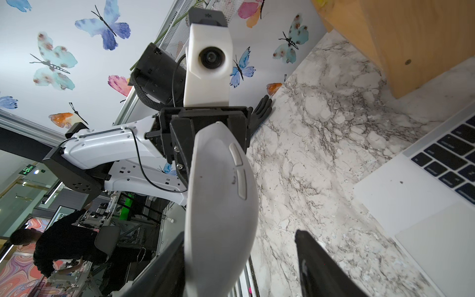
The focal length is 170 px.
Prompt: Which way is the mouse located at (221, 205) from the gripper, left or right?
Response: left

